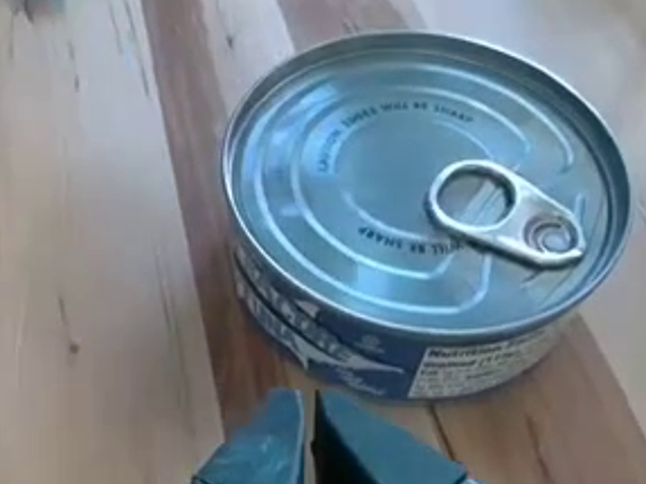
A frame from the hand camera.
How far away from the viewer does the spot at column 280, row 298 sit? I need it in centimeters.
14.6 centimeters

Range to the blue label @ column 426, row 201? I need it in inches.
6.0 inches

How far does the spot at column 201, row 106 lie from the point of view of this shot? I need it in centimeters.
21.1 centimeters

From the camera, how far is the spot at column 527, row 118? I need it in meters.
0.168 meters

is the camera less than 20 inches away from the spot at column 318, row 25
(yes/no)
yes

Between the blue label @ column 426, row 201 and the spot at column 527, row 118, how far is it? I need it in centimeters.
3.4 centimeters

